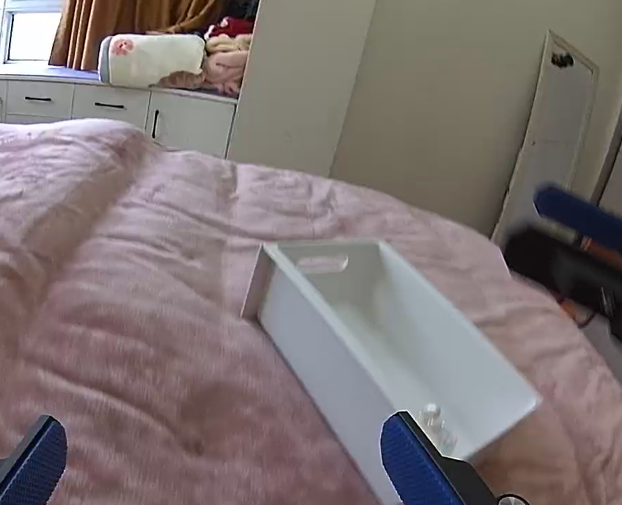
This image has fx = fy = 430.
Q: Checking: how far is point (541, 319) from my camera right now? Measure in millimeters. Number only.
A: 713
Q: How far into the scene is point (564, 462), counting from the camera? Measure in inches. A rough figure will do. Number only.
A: 16
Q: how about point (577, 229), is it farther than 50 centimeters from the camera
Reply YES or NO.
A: NO.
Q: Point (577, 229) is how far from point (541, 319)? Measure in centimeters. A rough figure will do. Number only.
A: 60
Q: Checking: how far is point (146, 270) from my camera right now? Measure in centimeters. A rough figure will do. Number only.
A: 46
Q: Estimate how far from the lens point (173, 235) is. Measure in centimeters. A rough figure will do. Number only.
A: 56
